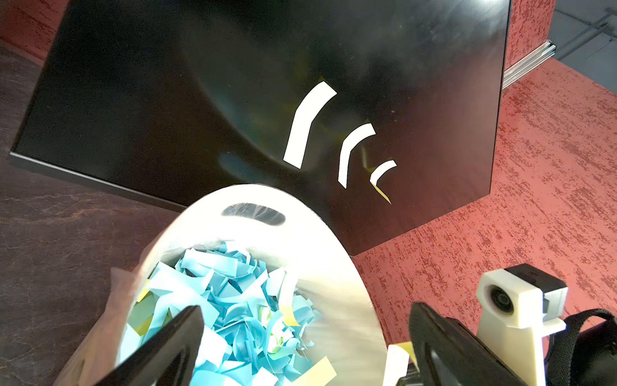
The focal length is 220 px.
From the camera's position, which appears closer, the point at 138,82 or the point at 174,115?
the point at 138,82

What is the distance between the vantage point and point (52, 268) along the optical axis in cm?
28.6

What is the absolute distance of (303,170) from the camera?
261mm

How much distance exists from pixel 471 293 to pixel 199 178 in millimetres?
822

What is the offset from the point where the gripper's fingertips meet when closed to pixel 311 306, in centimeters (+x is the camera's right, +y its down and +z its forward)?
(0.7, 10.5, 21.6)

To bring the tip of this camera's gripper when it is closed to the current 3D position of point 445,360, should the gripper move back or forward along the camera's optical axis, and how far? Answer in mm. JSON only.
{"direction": "back", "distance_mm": 23}

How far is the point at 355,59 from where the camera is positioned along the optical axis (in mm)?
169

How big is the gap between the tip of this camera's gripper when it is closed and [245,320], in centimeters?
15.5

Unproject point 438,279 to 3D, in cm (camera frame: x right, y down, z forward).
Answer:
(44.6, 28.0, 73.3)

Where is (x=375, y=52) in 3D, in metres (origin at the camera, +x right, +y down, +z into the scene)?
(0.054, -0.101, 0.169)

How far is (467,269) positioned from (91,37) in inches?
35.83

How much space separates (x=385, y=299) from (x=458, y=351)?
865 millimetres

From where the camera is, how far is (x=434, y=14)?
15.7 cm

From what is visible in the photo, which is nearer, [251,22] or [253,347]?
[251,22]

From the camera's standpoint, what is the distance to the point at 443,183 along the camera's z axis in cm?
37.8

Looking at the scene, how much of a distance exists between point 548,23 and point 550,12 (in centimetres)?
3.6

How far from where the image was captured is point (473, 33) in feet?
0.571

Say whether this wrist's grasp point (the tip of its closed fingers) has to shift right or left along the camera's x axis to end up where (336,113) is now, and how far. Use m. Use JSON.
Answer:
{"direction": "right", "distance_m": 0.028}

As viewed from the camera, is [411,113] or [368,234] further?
[368,234]

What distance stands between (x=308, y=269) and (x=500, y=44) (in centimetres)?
31.0

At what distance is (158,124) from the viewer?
6.81 inches

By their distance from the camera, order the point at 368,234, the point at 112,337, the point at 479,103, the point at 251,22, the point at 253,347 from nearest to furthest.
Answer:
the point at 112,337 < the point at 251,22 < the point at 253,347 < the point at 479,103 < the point at 368,234

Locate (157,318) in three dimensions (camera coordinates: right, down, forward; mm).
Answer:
(-132, 106, 191)

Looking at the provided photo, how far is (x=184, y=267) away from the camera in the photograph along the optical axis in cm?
24.2

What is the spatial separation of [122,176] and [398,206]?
1.325ft

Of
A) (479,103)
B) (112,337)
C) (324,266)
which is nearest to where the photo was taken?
(112,337)

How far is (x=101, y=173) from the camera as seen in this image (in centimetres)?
19.2
